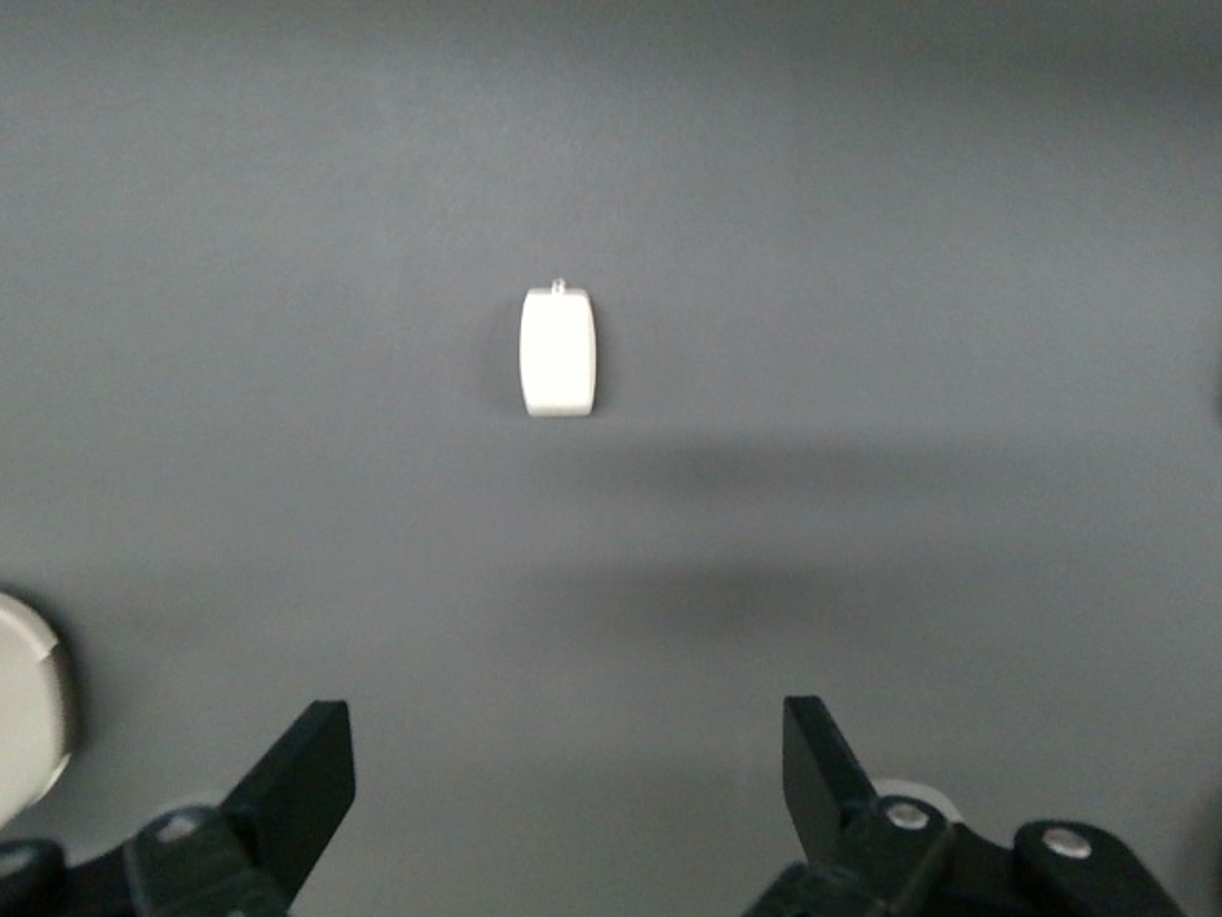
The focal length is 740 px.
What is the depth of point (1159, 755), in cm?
46.7
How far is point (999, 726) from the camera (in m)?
0.46
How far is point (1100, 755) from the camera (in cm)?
46.6
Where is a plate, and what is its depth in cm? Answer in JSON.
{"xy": [29, 717], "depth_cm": 39.9}
